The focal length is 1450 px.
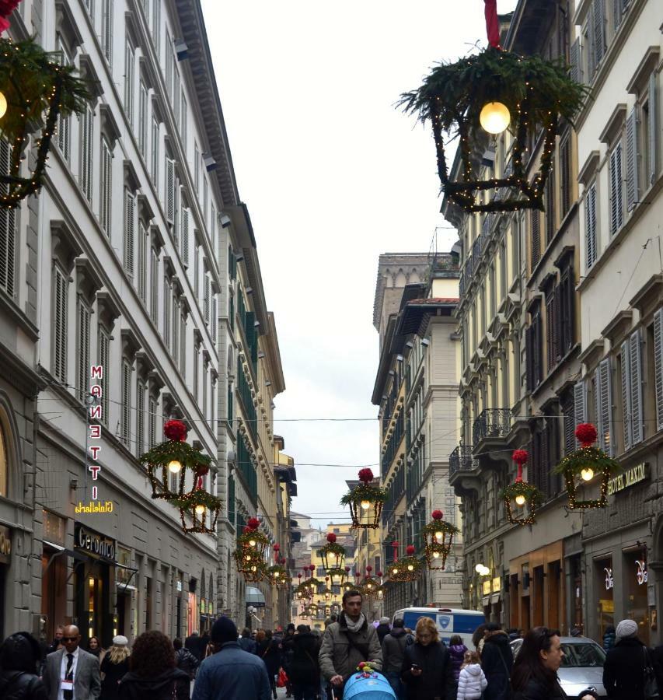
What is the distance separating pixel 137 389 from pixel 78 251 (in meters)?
9.78

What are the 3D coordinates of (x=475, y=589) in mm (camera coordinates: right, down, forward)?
(5626, 9382, 56594)

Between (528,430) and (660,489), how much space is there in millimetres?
16907

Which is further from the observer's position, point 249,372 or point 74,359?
point 249,372

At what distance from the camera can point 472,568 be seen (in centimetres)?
5781

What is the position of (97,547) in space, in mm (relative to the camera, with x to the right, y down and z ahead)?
(-4559, 3840, 28188)

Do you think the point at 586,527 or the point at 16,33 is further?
the point at 586,527

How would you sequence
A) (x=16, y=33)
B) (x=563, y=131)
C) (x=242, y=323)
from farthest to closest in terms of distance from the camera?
1. (x=242, y=323)
2. (x=563, y=131)
3. (x=16, y=33)

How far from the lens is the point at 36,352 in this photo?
2186cm

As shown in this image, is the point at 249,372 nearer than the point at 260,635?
No

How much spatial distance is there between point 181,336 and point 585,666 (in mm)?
25510

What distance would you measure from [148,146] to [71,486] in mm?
13840

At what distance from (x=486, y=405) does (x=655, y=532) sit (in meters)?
26.3

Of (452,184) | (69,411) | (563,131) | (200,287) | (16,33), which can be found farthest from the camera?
(200,287)

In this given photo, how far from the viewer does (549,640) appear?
8273 mm

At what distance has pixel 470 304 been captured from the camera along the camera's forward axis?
5806 centimetres

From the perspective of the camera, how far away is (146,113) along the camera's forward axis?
36844 millimetres

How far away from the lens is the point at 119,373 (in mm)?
31516

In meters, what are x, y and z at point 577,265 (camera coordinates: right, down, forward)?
(6.02, -2.06, 35.34)

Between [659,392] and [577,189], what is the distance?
10909mm

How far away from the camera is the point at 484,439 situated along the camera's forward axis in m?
46.5

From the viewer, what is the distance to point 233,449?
6300cm

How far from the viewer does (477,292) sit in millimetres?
55812
